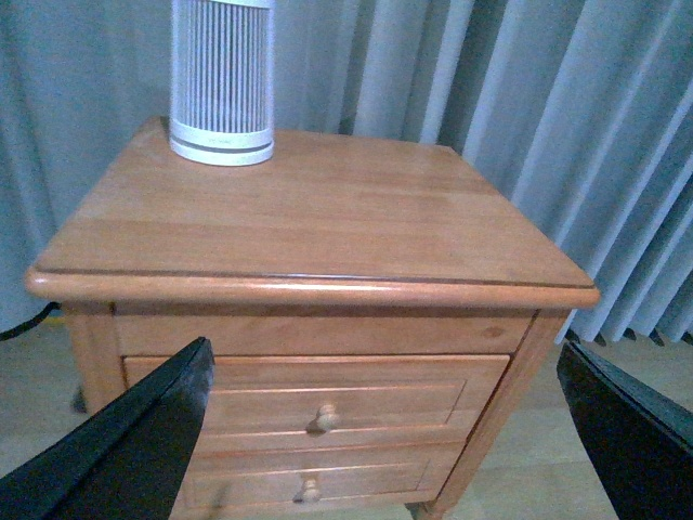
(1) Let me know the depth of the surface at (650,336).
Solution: 1234 mm.
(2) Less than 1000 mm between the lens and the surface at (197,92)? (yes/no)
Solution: yes
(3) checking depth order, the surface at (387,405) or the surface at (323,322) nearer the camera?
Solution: The surface at (323,322) is closer.
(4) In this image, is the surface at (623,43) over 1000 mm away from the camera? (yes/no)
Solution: no
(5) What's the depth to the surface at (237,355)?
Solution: About 374 mm.
